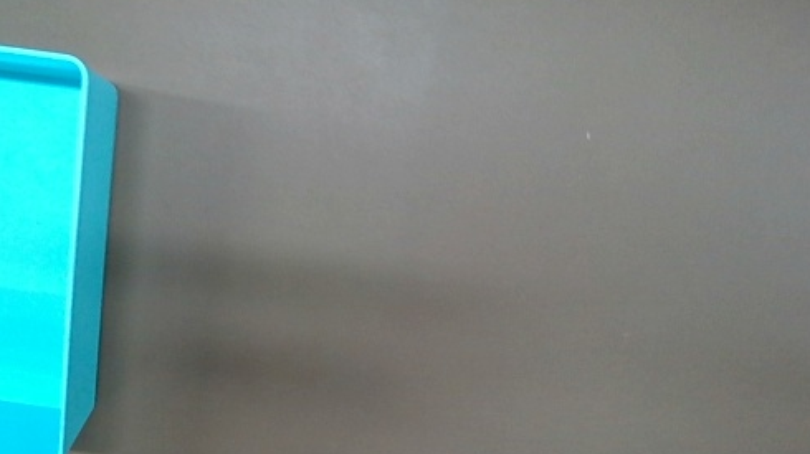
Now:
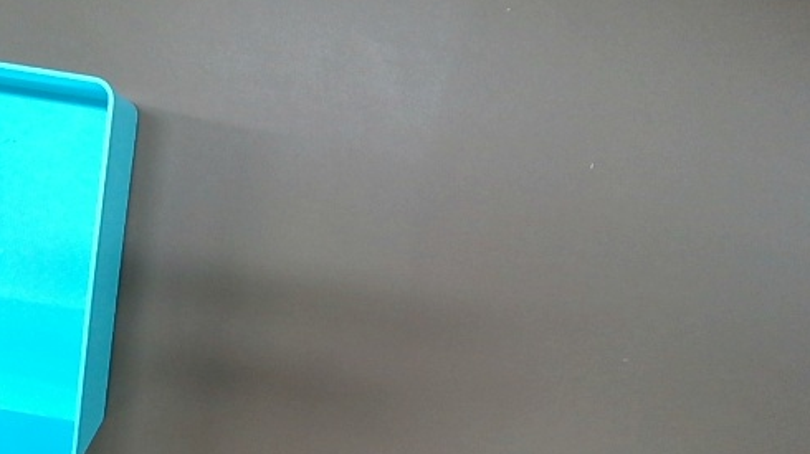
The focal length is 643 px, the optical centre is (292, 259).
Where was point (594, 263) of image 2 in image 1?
[592, 237]
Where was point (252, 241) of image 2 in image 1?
[239, 223]
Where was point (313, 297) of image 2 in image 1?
[303, 279]
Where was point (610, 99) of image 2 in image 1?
[607, 66]
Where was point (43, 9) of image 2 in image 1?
out of view
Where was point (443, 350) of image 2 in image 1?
[438, 330]
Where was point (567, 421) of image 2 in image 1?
[567, 400]
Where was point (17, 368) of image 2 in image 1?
[4, 358]
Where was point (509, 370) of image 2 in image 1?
[507, 349]
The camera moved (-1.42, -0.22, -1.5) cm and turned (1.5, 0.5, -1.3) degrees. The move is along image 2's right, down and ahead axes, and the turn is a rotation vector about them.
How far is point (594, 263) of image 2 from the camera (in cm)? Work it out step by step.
Match in image 1: (592, 237)
Lens distortion: small
Corrected for the turn = (592, 237) rotated by (-1.5, -0.5, 1.3) degrees = (585, 261)
Shift in x = 585 - 594 = -9 px, too small to triangulate
Depth: about 55.7 cm
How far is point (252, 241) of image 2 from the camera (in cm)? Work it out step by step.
Match in image 1: (239, 223)
Lens distortion: small
Corrected for the turn = (239, 223) rotated by (-1.5, -0.5, 1.3) degrees = (234, 239)
Shift in x = 234 - 252 = -18 px
Pixels from centre = 234 - 292 = -58 px
Depth = (focal length * move right - pixels from centre * move ahead) / shift = (643 * (-1.42) - (-58) * (-1.5)) / (-18) = (-913.06 - 87) / (-18) = -1000.06 / (-18) = 55.6 cm
